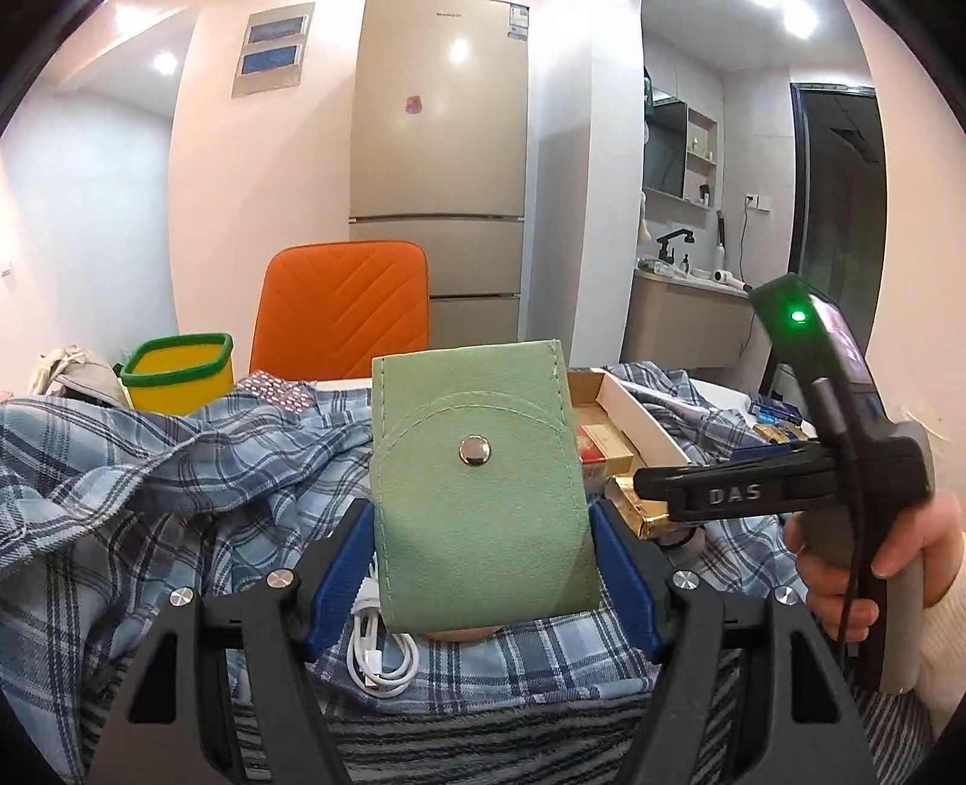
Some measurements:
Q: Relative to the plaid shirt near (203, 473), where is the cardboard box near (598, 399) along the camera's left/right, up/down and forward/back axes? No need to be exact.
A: right 33 centimetres, up 5 centimetres and forward 25 centimetres
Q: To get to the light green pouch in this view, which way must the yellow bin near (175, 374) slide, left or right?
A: right
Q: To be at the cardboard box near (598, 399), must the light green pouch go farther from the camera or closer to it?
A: farther
